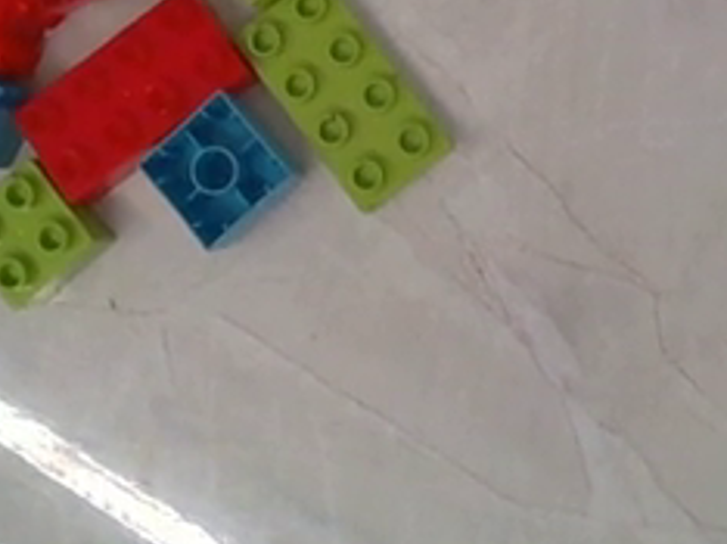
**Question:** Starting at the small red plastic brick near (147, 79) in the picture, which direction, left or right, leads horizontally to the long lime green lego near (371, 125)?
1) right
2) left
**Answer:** 1) right

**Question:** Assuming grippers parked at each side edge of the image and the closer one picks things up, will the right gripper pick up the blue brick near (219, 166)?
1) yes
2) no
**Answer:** 2) no

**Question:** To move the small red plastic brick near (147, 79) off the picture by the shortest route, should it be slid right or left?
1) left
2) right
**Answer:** 1) left

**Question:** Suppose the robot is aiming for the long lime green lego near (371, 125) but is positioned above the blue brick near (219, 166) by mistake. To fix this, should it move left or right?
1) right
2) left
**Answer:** 1) right

